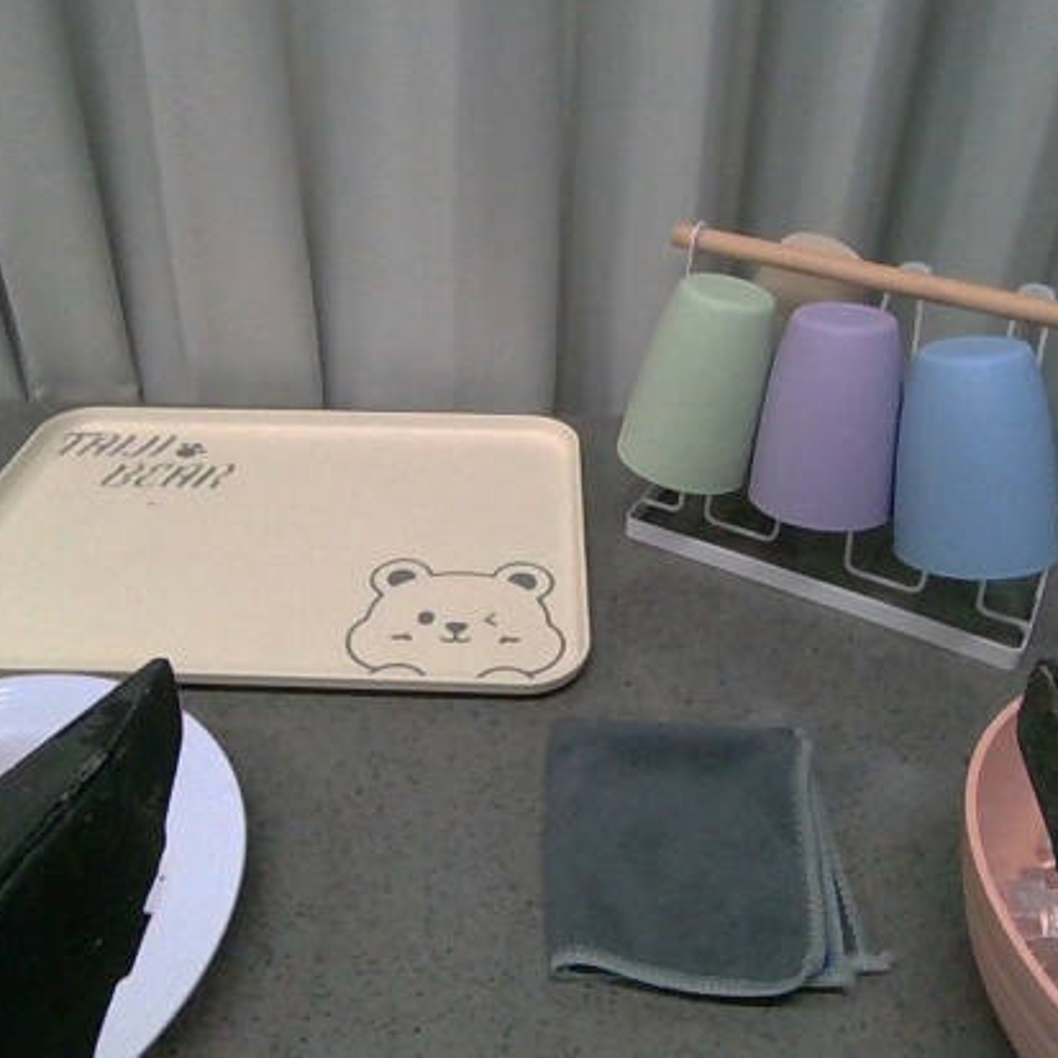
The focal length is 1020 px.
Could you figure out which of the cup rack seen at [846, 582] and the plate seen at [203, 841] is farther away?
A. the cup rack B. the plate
A.
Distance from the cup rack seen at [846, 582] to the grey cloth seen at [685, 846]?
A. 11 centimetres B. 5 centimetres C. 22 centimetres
C.
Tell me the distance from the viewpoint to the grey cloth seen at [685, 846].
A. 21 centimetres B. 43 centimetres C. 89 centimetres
B.
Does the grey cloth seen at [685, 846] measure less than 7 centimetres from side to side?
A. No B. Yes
A.
